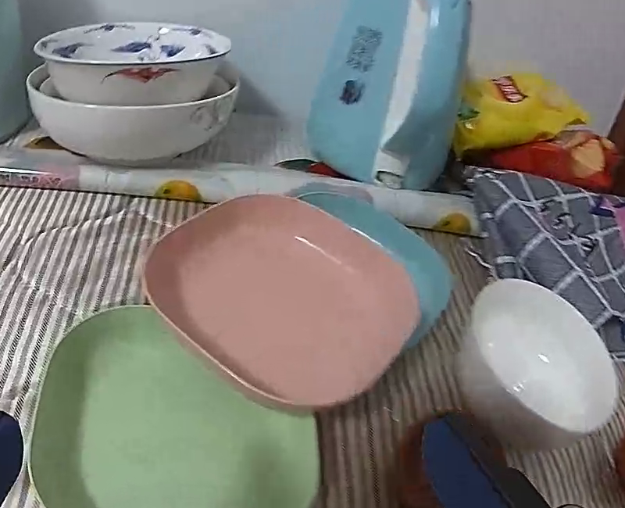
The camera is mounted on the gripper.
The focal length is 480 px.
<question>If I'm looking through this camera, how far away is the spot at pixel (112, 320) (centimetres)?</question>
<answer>~25.2 centimetres</answer>
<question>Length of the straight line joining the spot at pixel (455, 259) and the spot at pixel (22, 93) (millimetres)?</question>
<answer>~441 millimetres</answer>
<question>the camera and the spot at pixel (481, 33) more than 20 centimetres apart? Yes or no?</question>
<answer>yes</answer>
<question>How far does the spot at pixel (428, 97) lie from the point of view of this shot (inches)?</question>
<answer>~13.3 inches</answer>
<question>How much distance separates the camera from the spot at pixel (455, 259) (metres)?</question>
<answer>~0.415 metres</answer>
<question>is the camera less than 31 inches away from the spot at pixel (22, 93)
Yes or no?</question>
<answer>yes</answer>
